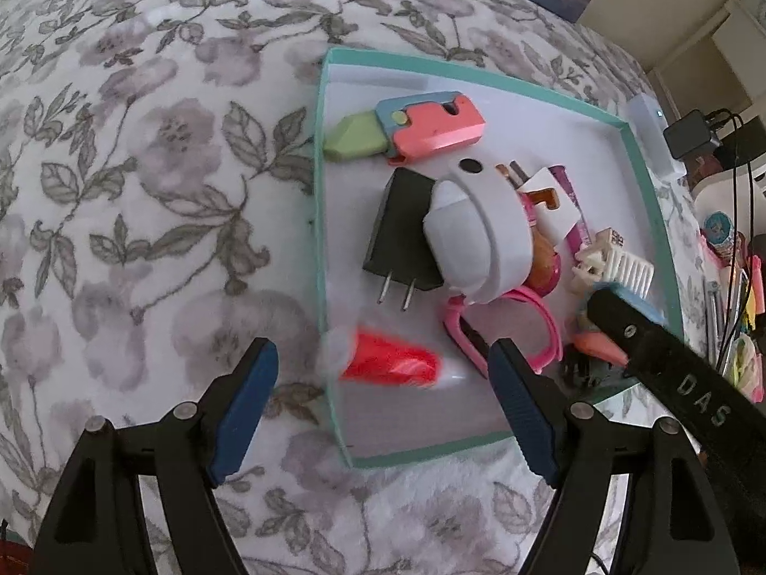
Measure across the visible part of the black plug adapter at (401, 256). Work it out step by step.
Real span ≈ 7.1 cm
Edges: (394, 171), (406, 309)
Apparent span = √((406 − 394)² + (309 − 171)²) = 139 px
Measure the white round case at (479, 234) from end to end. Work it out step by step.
Real span ≈ 5.3 cm
Edges: (452, 168), (504, 292)
Apparent span = √((504 − 452)² + (292 − 168)²) = 134 px
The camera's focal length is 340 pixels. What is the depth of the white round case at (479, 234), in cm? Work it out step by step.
Distance = focal length × real span ÷ apparent span = 340 × 5.3 ÷ 134 = 13.4 cm
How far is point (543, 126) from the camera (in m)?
0.243
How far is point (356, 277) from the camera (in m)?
0.174
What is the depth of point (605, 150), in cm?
26.2
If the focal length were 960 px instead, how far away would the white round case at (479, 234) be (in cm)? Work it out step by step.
Distance = focal length × real span ÷ apparent span = 960 × 5.3 ÷ 134 = 38.0 cm
